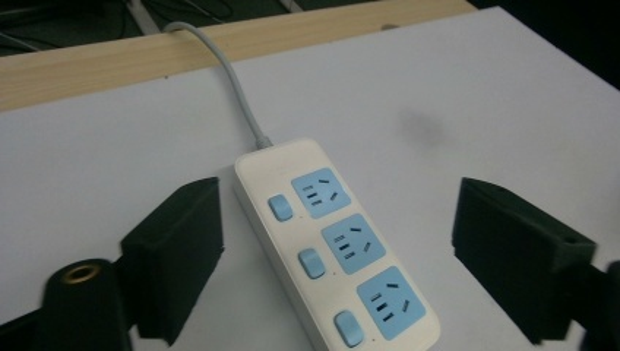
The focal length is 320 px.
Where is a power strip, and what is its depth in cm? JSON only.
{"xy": [363, 309], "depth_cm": 18.6}
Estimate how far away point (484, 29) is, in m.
0.498
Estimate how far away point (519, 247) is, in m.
0.072
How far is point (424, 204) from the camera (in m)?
0.280
